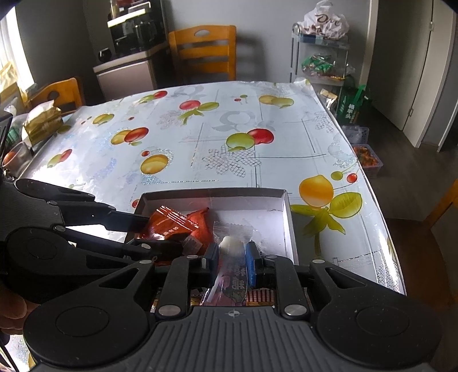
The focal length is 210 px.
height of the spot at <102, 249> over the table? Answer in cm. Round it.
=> 14
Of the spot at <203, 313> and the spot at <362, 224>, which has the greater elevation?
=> spot at <203, 313>
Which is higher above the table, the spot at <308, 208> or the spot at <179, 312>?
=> spot at <179, 312>
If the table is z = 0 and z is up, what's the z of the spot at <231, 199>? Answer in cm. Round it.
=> 2
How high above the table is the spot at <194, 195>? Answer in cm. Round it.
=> 3
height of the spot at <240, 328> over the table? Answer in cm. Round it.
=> 18
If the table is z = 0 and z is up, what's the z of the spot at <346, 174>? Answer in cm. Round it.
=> 2
